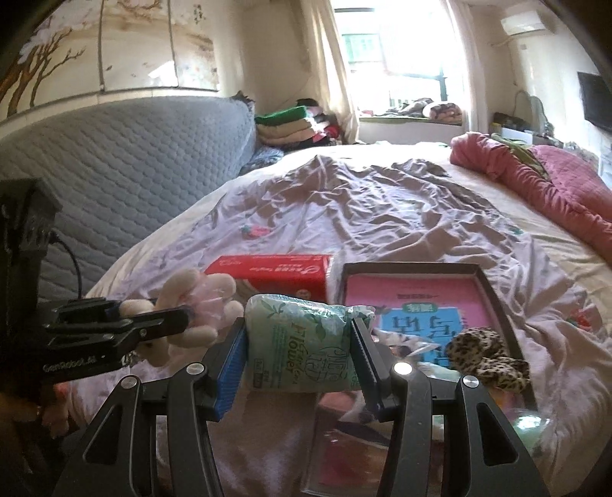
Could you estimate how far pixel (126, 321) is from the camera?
about 116 mm
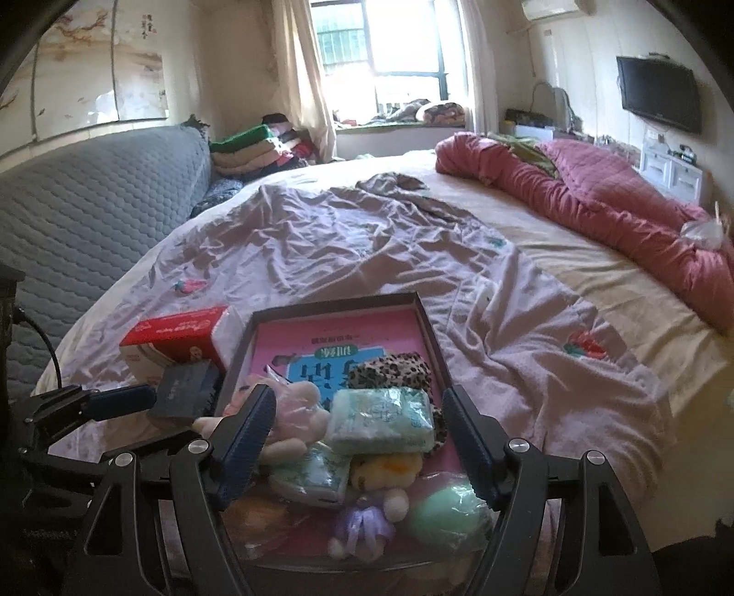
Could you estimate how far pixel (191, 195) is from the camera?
about 1252 mm
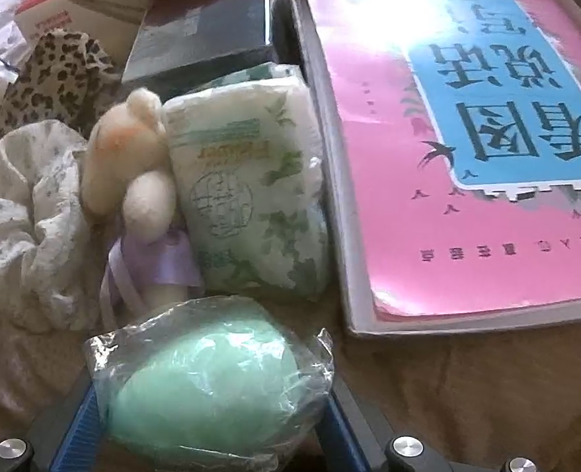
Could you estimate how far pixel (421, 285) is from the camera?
about 153 mm
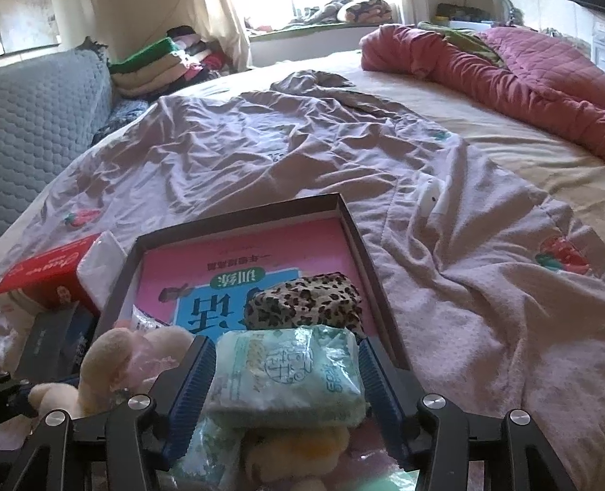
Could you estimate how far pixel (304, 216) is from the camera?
about 309 mm
